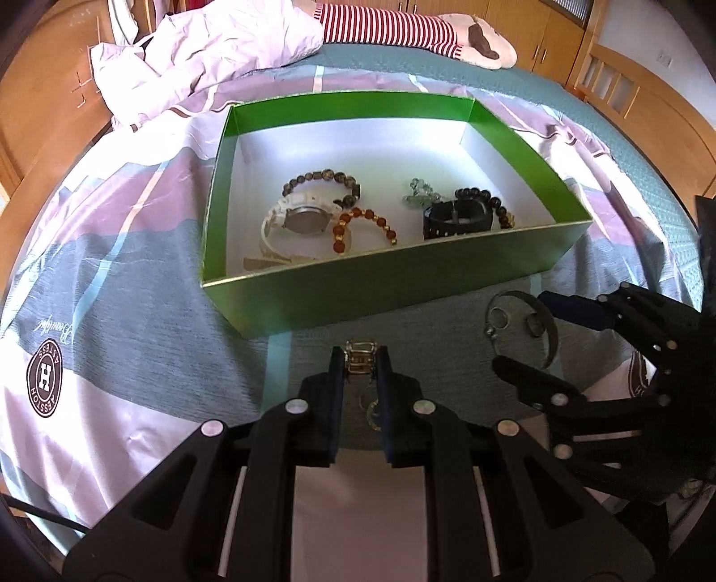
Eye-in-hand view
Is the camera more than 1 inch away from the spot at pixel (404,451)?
Yes.
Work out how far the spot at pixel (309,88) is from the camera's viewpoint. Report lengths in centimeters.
About 38.0 centimeters.
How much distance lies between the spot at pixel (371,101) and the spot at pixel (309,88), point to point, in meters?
About 0.232 meters.
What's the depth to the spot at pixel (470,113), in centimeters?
About 26.3 centimeters.
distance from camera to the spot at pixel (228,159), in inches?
About 7.2 inches.
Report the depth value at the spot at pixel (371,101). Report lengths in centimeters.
About 23.3 centimeters.
